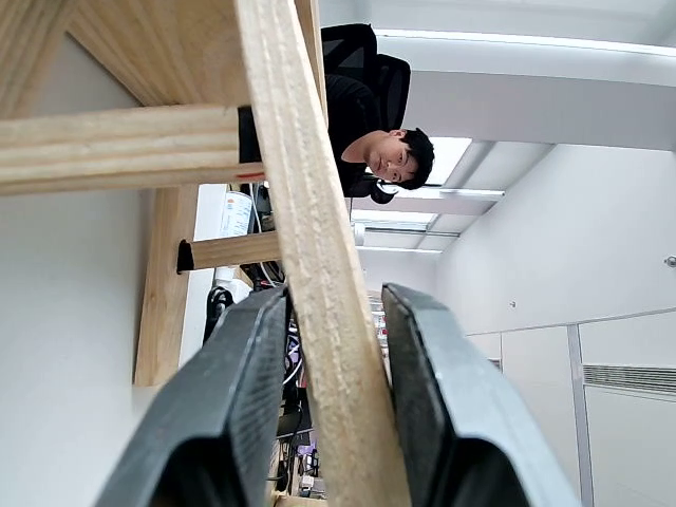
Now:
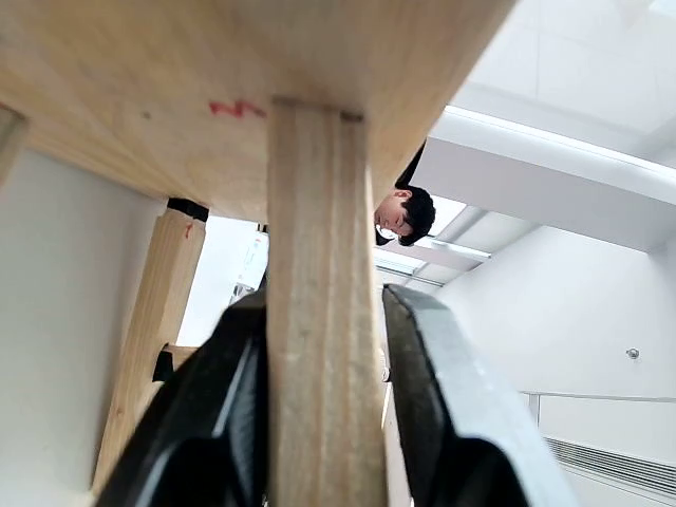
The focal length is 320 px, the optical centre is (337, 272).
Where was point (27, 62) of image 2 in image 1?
out of view
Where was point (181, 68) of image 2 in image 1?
out of view
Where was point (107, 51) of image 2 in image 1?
out of view
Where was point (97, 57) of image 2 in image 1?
out of view
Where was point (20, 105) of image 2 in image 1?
out of view
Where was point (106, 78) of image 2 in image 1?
out of view
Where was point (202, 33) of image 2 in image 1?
out of view
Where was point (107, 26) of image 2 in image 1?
out of view
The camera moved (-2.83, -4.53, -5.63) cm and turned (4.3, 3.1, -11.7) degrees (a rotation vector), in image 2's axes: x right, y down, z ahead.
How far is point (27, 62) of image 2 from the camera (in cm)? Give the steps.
Same point in image 1: out of view, so can't triangulate
Depth by eye ≈ 6.6 cm
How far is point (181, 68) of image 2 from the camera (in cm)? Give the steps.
Same point in image 1: out of view, so can't triangulate
Depth by eye ≈ 6.3 cm
